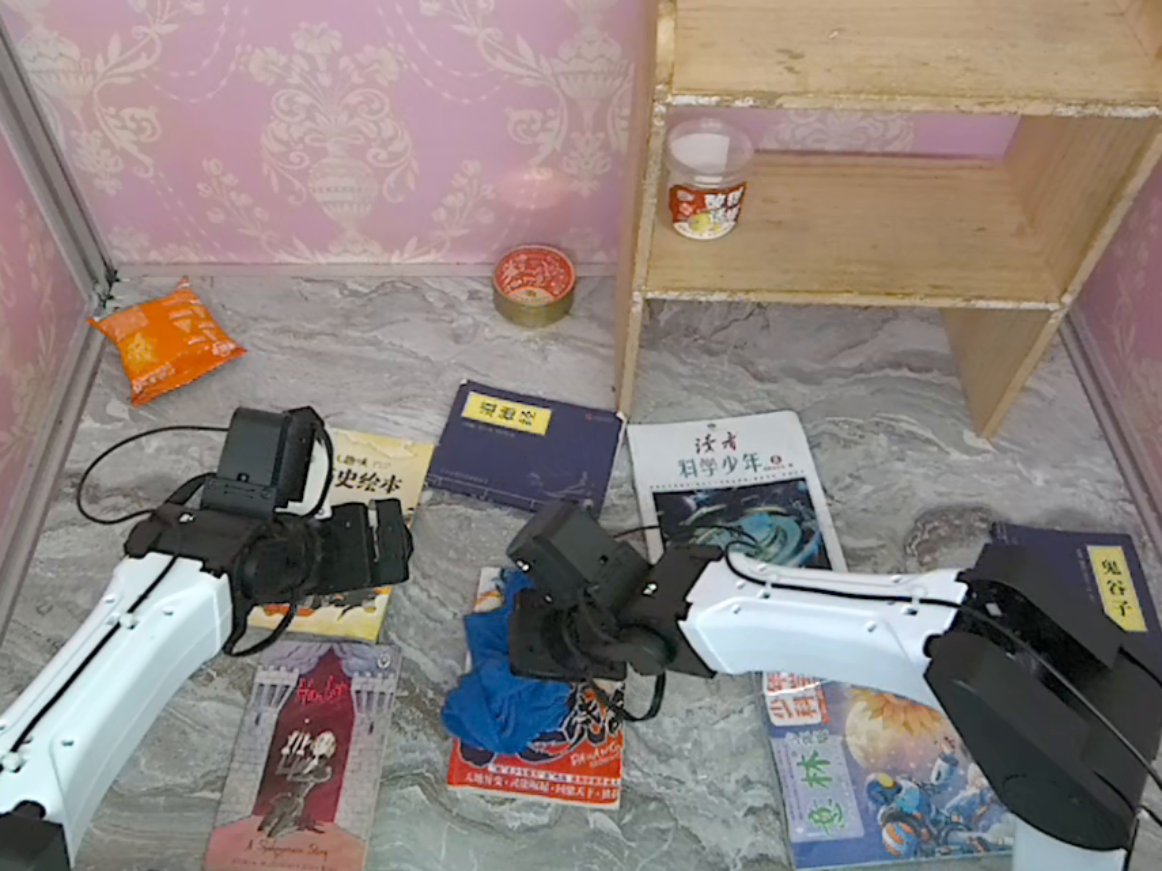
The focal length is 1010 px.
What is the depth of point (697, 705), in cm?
88.8
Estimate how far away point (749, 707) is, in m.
0.885
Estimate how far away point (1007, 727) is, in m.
0.473
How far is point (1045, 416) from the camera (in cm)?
109.7
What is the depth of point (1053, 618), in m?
0.501
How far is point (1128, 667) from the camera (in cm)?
50.5
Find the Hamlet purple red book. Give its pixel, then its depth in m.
(298, 787), 0.837 m
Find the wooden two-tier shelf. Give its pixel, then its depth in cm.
(1089, 59), 78.8 cm
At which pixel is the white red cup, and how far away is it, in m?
(710, 162), 0.945 m
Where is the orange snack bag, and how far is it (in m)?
(166, 345), 1.112 m
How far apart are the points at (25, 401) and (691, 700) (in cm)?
78.4
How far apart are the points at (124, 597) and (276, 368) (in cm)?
60.9
